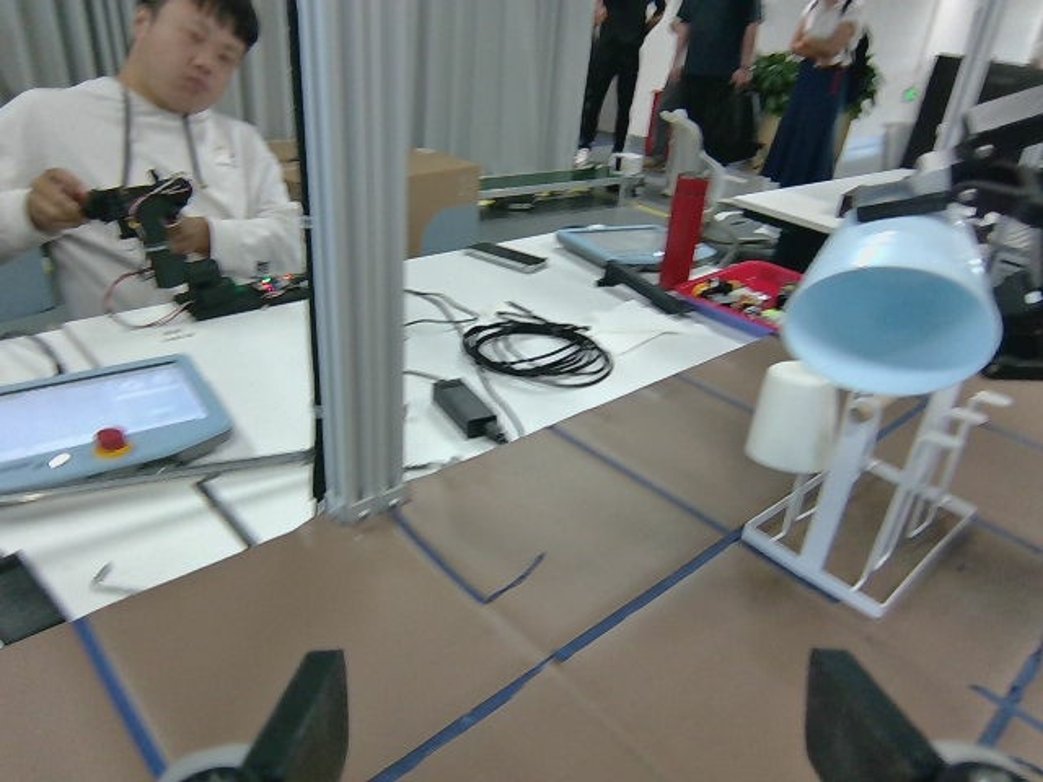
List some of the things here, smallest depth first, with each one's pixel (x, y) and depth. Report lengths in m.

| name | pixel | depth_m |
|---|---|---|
| white cup | [794, 421] | 0.659 |
| teach pendant tablet | [129, 417] | 0.809 |
| black power adapter | [463, 406] | 0.931 |
| black cable coil | [579, 362] | 1.086 |
| red cylinder | [685, 220] | 1.313 |

